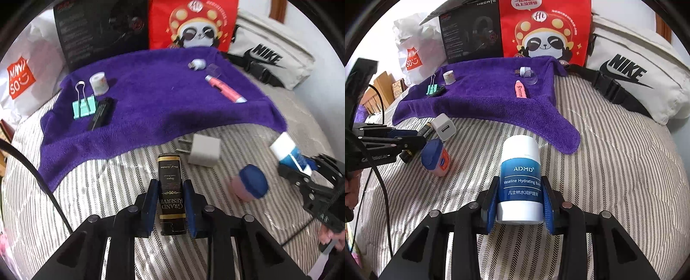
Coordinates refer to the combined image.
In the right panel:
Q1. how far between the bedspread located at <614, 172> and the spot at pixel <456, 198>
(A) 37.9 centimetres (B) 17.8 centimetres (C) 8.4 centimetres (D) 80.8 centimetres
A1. B

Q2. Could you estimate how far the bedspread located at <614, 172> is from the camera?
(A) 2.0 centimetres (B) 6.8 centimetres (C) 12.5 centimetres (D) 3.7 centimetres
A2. C

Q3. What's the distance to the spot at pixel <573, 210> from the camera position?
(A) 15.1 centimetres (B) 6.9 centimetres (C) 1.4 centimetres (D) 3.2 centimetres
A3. B

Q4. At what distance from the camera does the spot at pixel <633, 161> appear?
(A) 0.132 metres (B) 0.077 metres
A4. A

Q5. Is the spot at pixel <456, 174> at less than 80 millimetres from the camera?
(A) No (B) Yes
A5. A

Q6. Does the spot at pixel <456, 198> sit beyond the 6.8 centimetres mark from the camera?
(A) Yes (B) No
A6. A

